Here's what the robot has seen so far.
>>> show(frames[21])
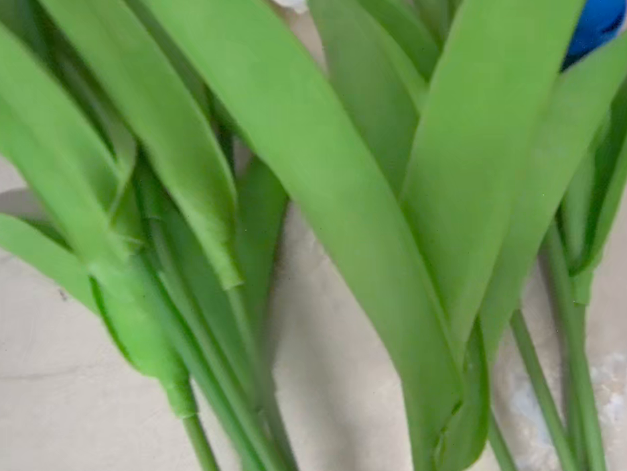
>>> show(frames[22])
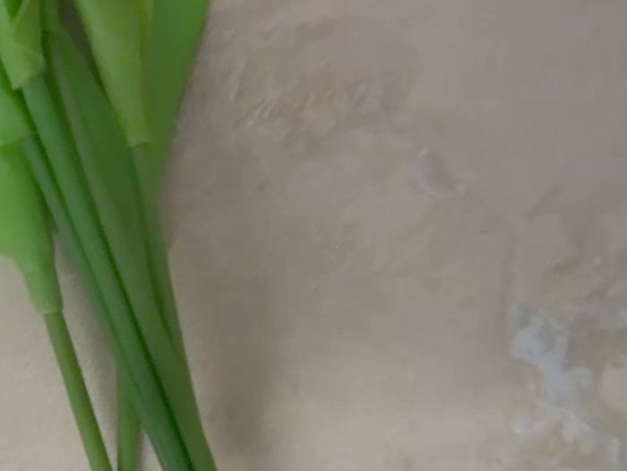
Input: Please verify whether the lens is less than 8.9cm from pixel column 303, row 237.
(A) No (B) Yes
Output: (A)
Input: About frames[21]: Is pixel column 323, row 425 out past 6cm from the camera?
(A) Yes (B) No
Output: (A)
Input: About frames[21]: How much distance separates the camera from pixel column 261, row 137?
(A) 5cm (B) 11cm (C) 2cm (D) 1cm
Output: (B)
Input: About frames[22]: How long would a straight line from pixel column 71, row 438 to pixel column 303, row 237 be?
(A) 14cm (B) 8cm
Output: (B)
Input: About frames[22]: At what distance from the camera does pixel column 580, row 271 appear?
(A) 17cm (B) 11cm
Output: (A)
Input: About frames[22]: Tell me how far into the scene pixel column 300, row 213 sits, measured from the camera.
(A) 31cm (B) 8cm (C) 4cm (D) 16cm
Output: (D)
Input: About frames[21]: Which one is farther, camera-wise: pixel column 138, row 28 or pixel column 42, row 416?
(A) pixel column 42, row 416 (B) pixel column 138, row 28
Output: (A)
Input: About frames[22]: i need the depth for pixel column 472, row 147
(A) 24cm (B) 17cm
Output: (B)
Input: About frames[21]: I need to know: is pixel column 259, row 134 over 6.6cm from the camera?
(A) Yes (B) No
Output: (A)
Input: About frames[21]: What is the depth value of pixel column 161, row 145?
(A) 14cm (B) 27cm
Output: (A)
